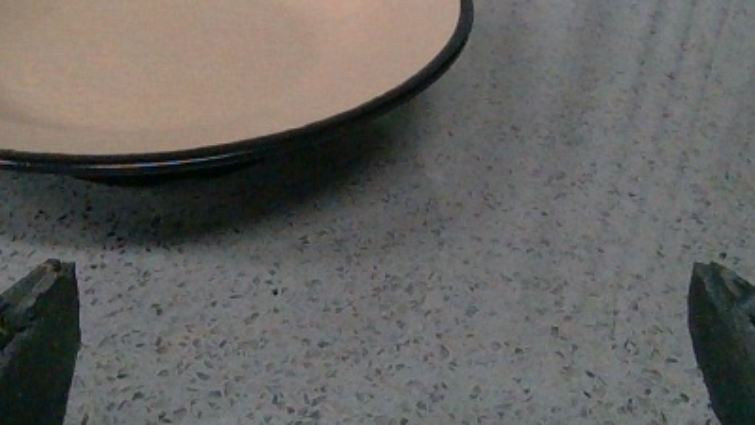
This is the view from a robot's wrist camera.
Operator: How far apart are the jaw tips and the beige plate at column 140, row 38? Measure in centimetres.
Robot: approx. 21.9 cm
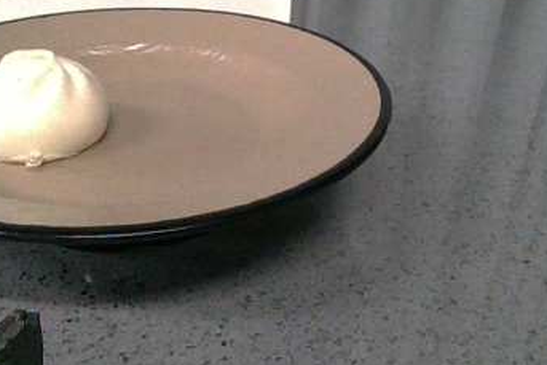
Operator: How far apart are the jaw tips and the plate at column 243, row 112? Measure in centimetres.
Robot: approx. 21.2 cm
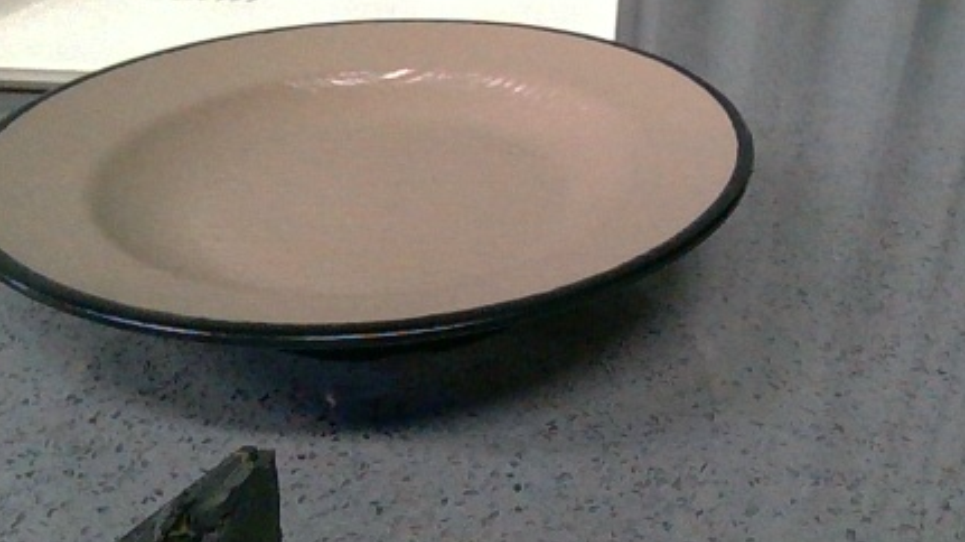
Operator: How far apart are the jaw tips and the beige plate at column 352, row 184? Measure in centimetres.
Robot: approx. 21.8 cm
